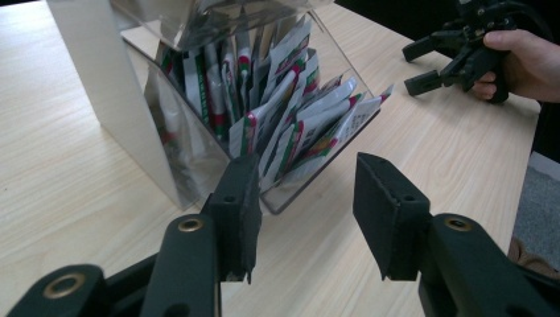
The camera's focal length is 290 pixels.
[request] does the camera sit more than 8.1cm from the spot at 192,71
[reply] yes
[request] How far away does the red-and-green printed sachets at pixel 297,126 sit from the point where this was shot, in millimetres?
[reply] Approximately 164mm.
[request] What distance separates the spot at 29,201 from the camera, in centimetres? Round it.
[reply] 20cm or so.
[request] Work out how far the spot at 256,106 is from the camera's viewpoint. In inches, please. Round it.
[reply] It's roughly 7in from the lens.
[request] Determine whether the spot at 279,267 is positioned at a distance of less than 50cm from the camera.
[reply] yes
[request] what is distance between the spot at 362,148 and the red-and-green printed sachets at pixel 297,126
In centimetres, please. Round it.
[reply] I get 15cm.
